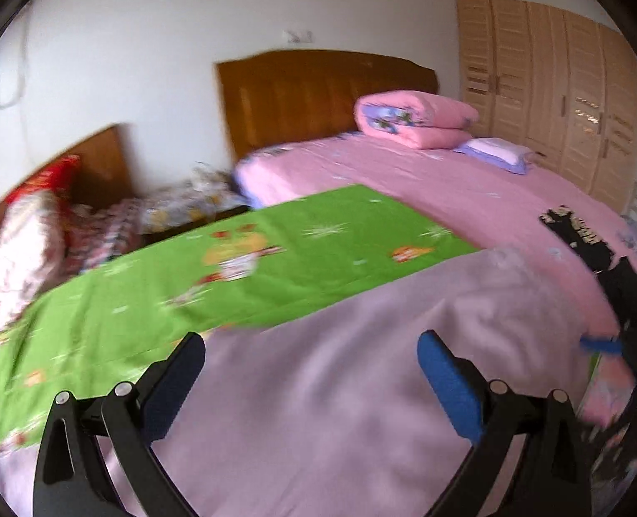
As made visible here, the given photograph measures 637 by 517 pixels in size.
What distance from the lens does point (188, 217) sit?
104.5 cm

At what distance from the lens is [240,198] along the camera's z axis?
1.125 m

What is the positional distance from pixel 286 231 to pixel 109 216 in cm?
117.9

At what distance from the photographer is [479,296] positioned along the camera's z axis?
242 millimetres

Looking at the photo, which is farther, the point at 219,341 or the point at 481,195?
the point at 481,195

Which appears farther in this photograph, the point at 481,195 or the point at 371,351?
the point at 481,195

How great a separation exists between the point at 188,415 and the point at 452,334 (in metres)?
0.245

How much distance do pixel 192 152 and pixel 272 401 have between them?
1466 millimetres

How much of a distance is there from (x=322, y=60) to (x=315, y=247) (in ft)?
4.772

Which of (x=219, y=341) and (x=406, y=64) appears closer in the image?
(x=219, y=341)

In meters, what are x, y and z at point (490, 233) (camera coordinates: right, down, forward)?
(0.436, -0.064, 0.545)

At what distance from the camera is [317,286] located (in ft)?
0.994

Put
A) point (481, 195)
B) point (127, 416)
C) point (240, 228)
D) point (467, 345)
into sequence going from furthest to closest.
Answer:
1. point (481, 195)
2. point (240, 228)
3. point (467, 345)
4. point (127, 416)

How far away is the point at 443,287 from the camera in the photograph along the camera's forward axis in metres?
0.256

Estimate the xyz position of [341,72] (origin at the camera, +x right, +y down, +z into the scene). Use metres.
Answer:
(0.153, -1.158, 1.293)

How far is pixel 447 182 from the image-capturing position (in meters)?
0.803

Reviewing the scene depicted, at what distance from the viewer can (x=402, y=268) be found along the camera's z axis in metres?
0.321

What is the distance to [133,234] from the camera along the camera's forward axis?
910 mm

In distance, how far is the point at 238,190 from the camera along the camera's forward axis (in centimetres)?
118.8

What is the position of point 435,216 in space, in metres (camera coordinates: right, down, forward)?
(0.305, -0.109, 0.617)

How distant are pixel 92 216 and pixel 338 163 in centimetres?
133.3

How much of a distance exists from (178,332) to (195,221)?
3.110 feet

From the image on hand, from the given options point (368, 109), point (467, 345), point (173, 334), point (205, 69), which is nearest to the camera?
point (467, 345)
